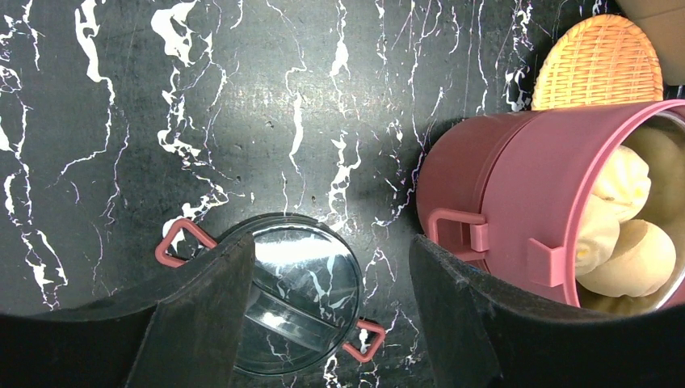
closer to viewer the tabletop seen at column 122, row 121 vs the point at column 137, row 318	the point at column 137, row 318
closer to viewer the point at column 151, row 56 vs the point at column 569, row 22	the point at column 151, row 56
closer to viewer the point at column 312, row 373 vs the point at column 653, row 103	the point at column 653, row 103
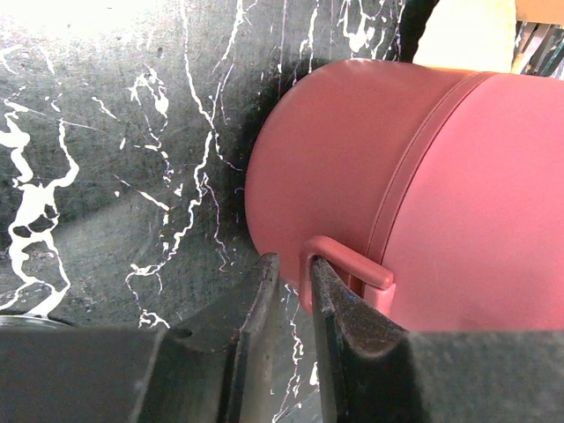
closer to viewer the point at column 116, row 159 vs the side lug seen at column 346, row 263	the side lug seen at column 346, row 263
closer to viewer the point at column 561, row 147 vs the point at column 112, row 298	the point at column 561, row 147
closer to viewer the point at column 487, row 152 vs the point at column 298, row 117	the point at column 487, row 152
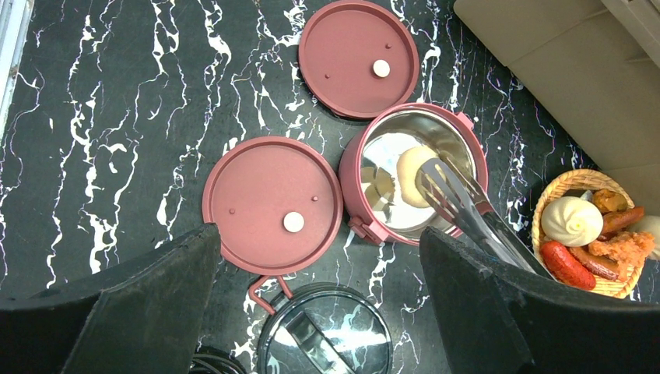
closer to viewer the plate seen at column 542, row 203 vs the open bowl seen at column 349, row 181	the open bowl
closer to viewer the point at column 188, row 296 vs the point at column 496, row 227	the point at column 188, row 296
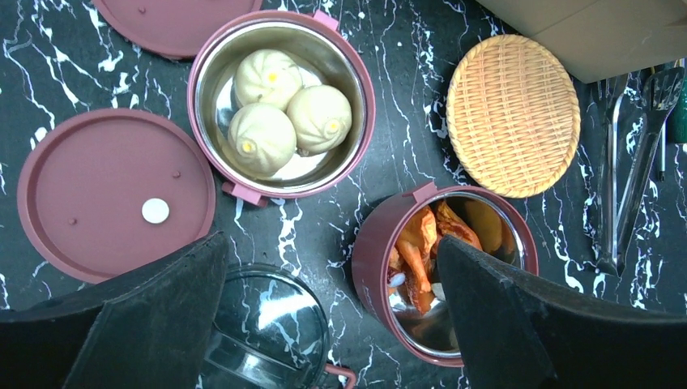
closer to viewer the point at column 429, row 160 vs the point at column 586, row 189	the point at column 429, row 160
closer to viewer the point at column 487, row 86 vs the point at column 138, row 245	the point at column 138, row 245
